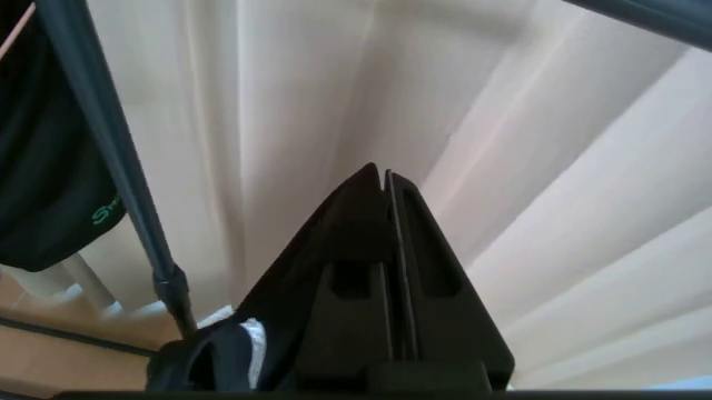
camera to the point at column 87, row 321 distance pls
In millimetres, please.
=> Around 1075 millimetres
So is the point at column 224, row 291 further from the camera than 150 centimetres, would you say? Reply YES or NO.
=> NO
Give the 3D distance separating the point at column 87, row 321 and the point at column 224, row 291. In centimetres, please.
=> Around 43.0 centimetres
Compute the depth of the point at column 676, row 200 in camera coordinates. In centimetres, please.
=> Around 44.2 centimetres
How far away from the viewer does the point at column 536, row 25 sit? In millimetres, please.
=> Around 307 millimetres
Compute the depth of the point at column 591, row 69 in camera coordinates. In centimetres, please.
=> Around 34.2 centimetres
